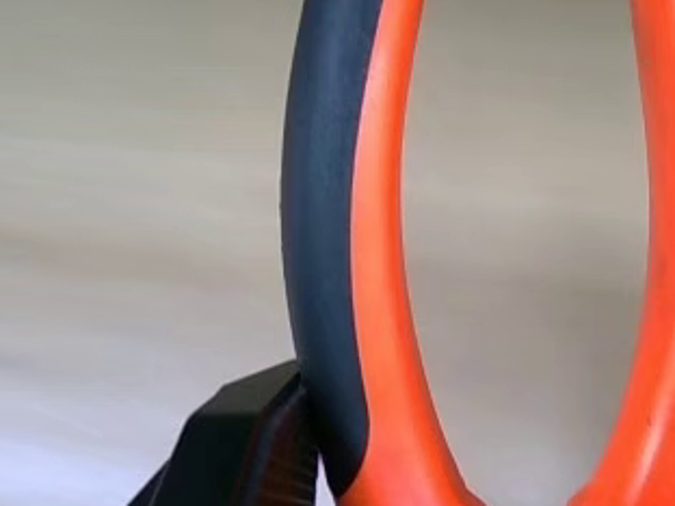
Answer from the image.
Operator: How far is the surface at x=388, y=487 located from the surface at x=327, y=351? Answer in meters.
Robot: 0.014 meters.
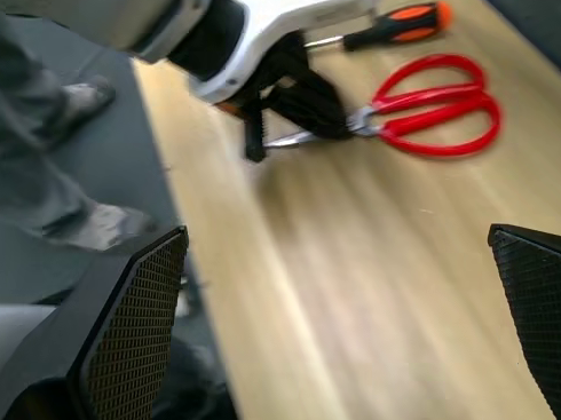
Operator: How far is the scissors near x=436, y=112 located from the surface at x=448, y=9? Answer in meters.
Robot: 0.099 meters.
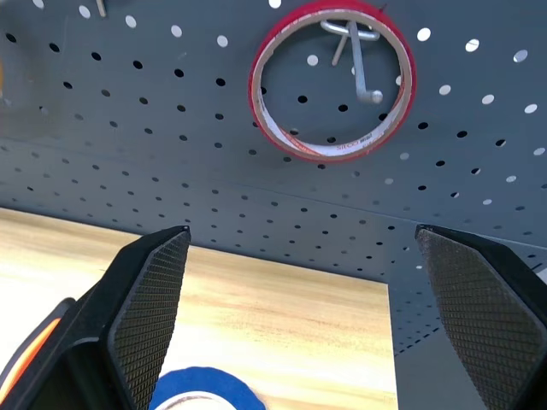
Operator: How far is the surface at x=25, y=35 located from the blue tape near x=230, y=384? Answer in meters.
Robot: 0.268 meters.
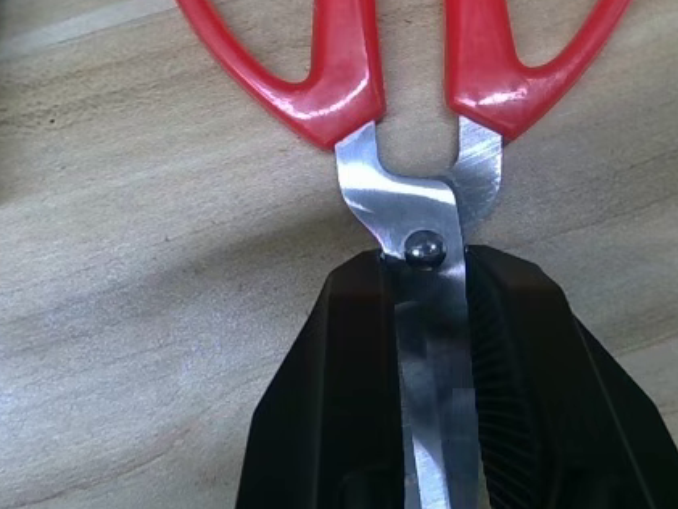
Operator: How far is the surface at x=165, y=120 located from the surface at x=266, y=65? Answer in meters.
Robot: 0.019 meters.
